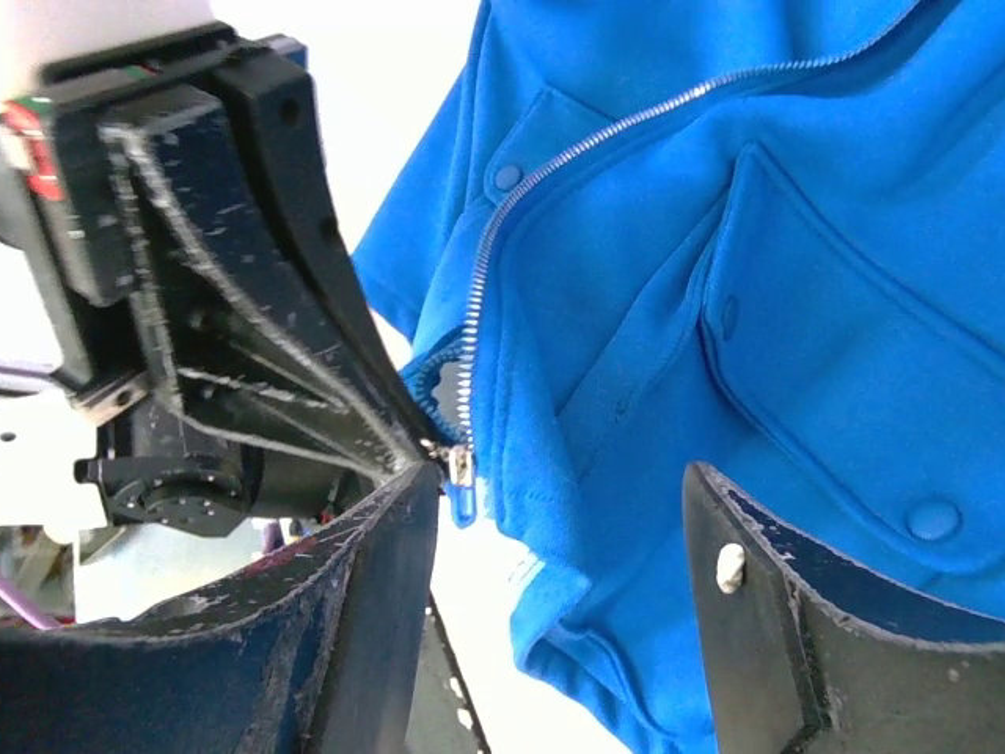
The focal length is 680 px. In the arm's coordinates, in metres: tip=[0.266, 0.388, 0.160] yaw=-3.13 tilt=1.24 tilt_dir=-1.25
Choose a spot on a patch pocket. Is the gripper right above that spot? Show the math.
Patch pocket: at (886, 395)
Spot straight below the gripper: (812, 510)
Error right in the image: about 0.031 m
Error up in the image: about 0.040 m
Image right, in the arm's axes = (cos(yaw), sin(yaw)) = (cos(-3.13), sin(-3.13)) = (-1.000, -0.012)
Image up, in the arm's axes = (-sin(yaw), cos(yaw)) = (0.012, -1.000)
Move = error right * image right + error up * image up = 0.031 * (-1.000, -0.012) + 0.040 * (0.012, -1.000) = (-0.031, -0.040) m
Goal = tip + move = (0.266, 0.388) + (-0.031, -0.040) = (0.235, 0.348) m
Distance to move = sqrt((-0.031)^2 + (-0.040)^2) = 0.051 m
Lined up (within 0.02 m)? 0.051 >= 0.02, so no
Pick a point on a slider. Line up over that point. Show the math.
Slider: at (459, 464)
Spot straight below the gripper: (812, 510)
Error right in the image: about -0.057 m
Error up in the image: about 0.010 m
Image right, in the arm's axes = (cos(yaw), sin(yaw)) = (cos(-3.13), sin(-3.13)) = (-1.000, -0.012)
Image up, in the arm's axes = (-sin(yaw), cos(yaw)) = (0.012, -1.000)
Move = error right * image right + error up * image up = -0.057 * (-1.000, -0.012) + 0.010 * (0.012, -1.000) = (0.057, -0.009) m
Goal = tip + move = (0.266, 0.388) + (0.057, -0.009) = (0.323, 0.379) m
Distance to move = sqrt(0.057^2 + (-0.009)^2) = 0.058 m
Already lined up (within 0.02 m)? 0.058 >= 0.02, so no
